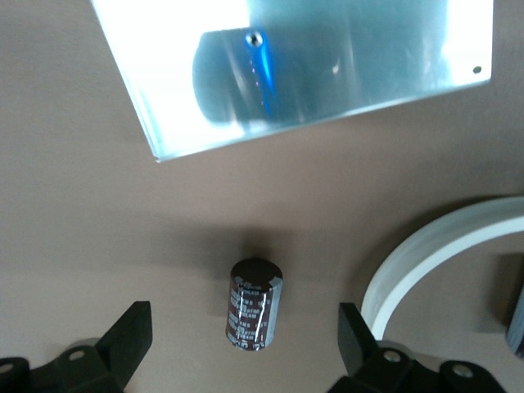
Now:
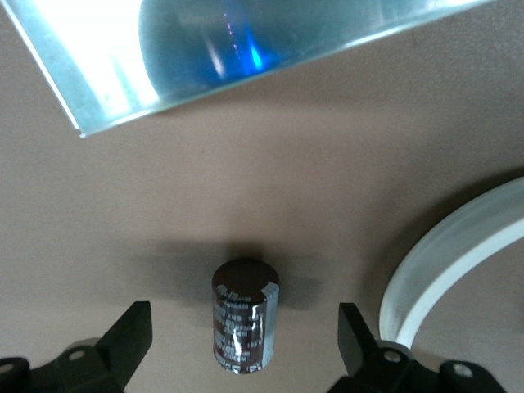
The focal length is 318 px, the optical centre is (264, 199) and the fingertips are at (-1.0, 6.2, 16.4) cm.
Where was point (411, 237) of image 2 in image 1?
[390, 245]
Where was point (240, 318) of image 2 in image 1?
[252, 303]
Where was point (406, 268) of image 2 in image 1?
[383, 271]
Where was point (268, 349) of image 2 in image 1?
[271, 331]
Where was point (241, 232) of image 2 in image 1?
[254, 232]
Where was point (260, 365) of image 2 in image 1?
[264, 344]
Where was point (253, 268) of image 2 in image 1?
[263, 266]
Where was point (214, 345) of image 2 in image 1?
[227, 326]
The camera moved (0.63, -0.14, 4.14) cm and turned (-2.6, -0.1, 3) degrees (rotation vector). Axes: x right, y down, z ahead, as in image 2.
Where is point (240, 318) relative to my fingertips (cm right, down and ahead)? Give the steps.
In image 1: (252, 303)
Lens distortion: small
Corrected for the turn = (252, 303) rotated by (2.6, 0.1, -3) degrees = (258, 288)
Parallax in y = 288 - 318 = -30 px
Pixels from centre = 288 - 199 = 89 px
Depth = (focal length * move down - pixels from centre * move ahead) / parallax = (318 * (-0.14) - 89 * 4.14) / (-30) = (-44.52 - 368.46) / (-30) = -412.98 / (-30) = 13.8 cm
Right of the camera = (x - centre x) * depth / focal length = (240 - 264) * 13.8 / 318 = -1.0 cm
Down from the camera = (y - centre y) * depth / focal length = (318 - 199) * 13.8 / 318 = 5.2 cm
Offset = (right, down, depth) - fingertips = (-1.0, 5.2, 13.8) - (-1.0, 6.2, 16.4) = (0.0, -1.0, -2.6) cm
Between the fingers? maybe
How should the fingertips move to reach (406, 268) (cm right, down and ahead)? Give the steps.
In image 1: (383, 271)
Lens distortion: small
Corrected for the turn = (383, 271) rotated by (2.6, 0.1, -3) degrees = (386, 250)
Parallax in x = 386 - 406 = -20 px
Pixels from centre = 386 - 264 = 122 px
Depth = (focal length * move right - pixels from centre * move ahead) / parallax = (318 * 0.63 - 122 * 4.14) / (-20) = (200.34 - 505.08) / (-20) = -304.74 / (-20) = 15.2 cm
Right of the camera = (x - centre x) * depth / focal length = (406 - 264) * 15.2 / 318 = 6.8 cm
Down from the camera = (y - centre y) * depth / focal length = (268 - 199) * 15.2 / 318 = 3.3 cm
Offset = (right, down, depth) - fingertips = (6.8, 3.3, 15.2) - (-1.0, 6.2, 16.4) = (7.8, -2.9, -1.2) cm
Between the fingers? no
